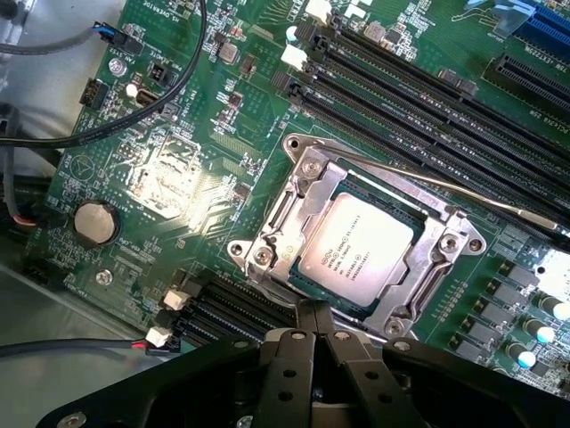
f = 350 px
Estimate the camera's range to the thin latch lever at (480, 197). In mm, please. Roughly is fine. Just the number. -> 150
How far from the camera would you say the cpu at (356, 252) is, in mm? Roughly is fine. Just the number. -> 155
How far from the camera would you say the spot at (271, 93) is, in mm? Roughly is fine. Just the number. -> 156
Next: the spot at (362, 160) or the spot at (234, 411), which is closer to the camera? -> spot at (234, 411)
